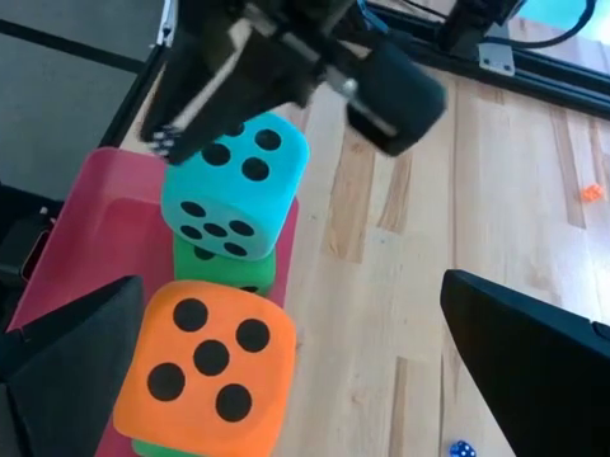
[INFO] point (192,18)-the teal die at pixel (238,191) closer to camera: Point (192,18)
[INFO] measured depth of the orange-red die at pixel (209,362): 193 mm
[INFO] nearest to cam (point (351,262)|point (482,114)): Point (351,262)
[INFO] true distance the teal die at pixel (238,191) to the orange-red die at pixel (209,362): 98 mm
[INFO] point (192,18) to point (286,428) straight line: 304 mm
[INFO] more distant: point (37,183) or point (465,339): Point (37,183)
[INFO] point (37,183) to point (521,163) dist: 1295 mm
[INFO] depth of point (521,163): 545 mm
